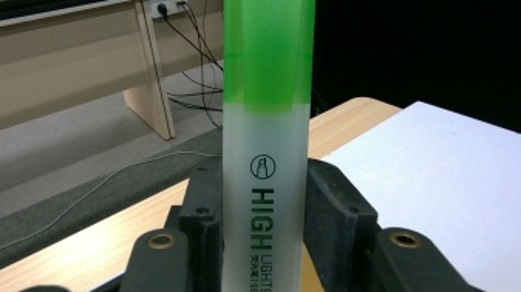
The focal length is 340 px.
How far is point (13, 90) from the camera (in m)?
1.251
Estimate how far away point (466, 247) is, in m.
0.293
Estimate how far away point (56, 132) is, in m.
1.957
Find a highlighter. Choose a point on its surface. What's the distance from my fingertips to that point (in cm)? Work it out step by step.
Where the fingertips would meet: at (263, 186), depth: about 11.4 cm
Highlighter: at (269, 3), depth: about 7.7 cm
Forward = object depth - fingertip depth = 7.7 - 11.4 = -3.7 cm
Right of the fingertips: about -0.2 cm
Down from the fingertips: about -4.4 cm
Total distance = sqrt(forward^2 + right^2 + down^2) = sqrt((-3.7)^2 + (-0.2)^2 + (-4.4)^2) = 5.8 cm
